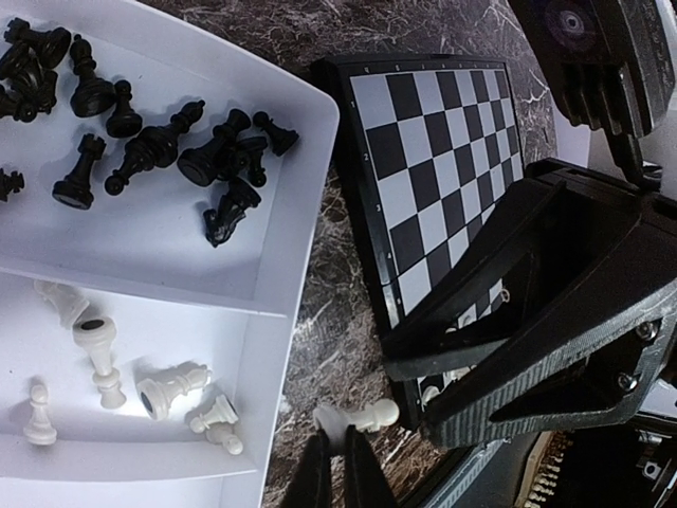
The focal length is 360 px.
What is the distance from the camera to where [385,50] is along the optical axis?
23.3cm

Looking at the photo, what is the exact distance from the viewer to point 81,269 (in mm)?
126

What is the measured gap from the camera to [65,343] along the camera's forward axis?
121 mm

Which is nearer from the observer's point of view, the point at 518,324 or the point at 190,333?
the point at 518,324

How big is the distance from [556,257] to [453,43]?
27.4 cm

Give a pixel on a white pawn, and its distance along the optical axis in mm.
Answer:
[365, 415], 97 mm

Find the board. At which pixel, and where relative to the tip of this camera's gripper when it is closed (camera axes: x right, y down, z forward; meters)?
(423, 159), offset (0.063, -0.121, 0.150)

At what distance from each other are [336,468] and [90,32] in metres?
0.304

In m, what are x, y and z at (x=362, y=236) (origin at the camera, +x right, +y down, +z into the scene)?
(0.020, -0.011, 0.221)

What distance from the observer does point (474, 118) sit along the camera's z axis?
290 mm

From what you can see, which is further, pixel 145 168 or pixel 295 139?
pixel 295 139

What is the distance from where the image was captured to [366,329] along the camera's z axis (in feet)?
0.800

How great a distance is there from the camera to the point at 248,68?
0.454ft

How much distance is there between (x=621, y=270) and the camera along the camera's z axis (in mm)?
69

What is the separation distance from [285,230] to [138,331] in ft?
0.274

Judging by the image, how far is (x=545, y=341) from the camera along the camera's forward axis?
0.238 ft

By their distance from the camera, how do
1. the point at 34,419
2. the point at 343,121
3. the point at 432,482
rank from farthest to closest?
the point at 432,482 > the point at 343,121 > the point at 34,419

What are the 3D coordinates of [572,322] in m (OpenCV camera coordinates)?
(0.057, 0.016, 0.071)

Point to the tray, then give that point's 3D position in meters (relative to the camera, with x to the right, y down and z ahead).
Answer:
(159, 254), at (-0.075, 0.000, 0.148)
